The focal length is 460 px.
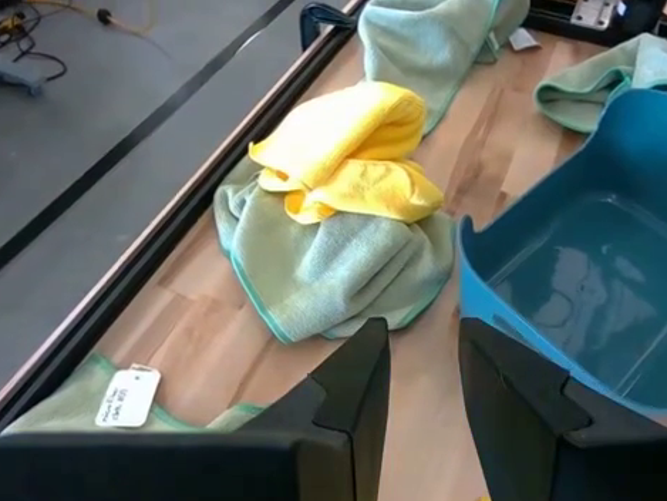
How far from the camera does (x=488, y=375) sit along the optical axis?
8.1cm

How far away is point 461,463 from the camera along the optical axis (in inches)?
13.32

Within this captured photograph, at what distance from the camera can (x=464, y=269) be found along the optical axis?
299 millimetres

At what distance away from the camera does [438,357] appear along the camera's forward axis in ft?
1.265

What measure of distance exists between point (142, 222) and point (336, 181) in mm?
1440

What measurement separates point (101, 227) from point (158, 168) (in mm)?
303

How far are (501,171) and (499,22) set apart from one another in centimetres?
24.2

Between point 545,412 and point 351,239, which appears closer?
point 545,412

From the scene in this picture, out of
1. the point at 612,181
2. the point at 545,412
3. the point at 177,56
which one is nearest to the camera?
the point at 545,412

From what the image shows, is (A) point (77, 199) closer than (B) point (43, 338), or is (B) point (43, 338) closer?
(B) point (43, 338)

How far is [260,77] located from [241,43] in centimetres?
30.5

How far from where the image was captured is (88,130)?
1.996 meters

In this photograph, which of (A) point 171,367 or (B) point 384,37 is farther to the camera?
(B) point 384,37

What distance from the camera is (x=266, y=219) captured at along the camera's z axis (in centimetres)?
44.2

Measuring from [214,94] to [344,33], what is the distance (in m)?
1.556

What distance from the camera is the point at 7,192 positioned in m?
1.828

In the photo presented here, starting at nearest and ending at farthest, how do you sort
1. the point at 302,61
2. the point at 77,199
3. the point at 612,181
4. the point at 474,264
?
the point at 474,264 < the point at 612,181 < the point at 302,61 < the point at 77,199

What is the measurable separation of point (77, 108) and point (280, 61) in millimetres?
888

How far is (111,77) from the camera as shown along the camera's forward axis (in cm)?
219.0

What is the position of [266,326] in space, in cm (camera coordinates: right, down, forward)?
(-5.8, 6.8, 41.9)

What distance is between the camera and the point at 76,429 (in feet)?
1.192

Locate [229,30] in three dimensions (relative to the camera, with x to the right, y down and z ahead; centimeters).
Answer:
(-50.5, -108.4, 234.7)

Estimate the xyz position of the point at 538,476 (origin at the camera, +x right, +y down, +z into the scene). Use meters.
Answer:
(0.029, 0.032, 0.062)
